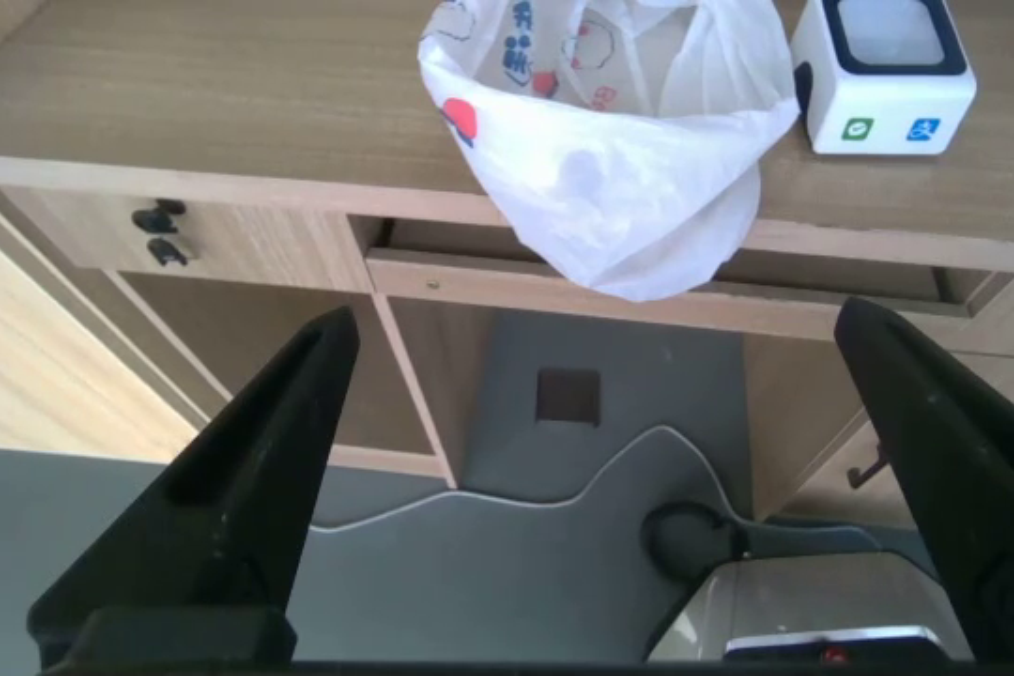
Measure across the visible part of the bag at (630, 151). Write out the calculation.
Physical size: about 19.5 cm
Endpoints: (460, 151), (767, 151)
Size in pixels = 767 - 460 = 307 px
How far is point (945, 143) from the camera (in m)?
0.432
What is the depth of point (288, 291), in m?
0.941
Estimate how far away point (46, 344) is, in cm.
69.5
